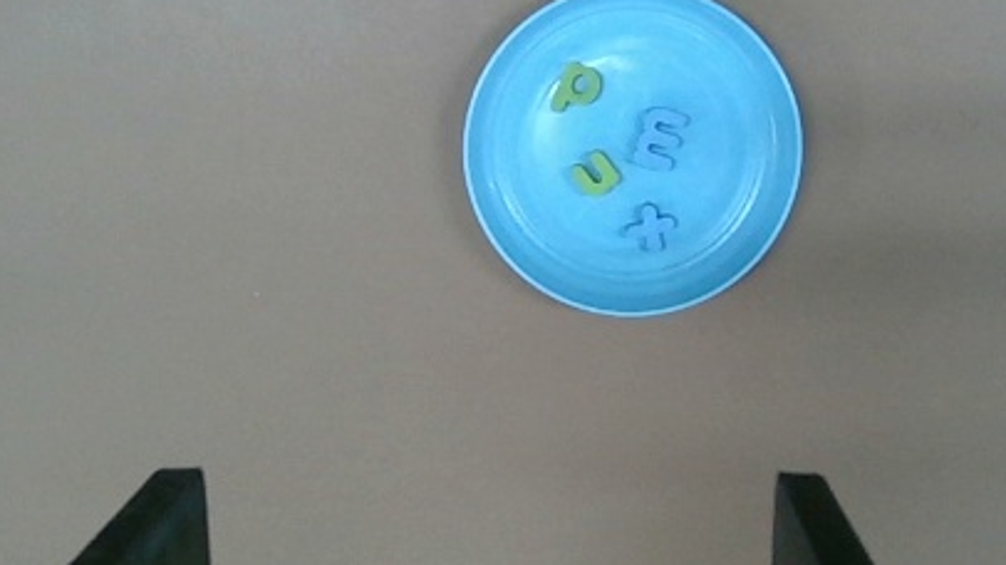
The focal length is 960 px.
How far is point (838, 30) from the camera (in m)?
0.580
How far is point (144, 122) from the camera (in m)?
0.602
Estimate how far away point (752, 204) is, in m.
0.583
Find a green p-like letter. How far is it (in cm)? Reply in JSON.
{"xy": [583, 80], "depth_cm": 58.3}
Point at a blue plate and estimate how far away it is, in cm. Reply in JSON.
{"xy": [633, 122], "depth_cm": 58.6}
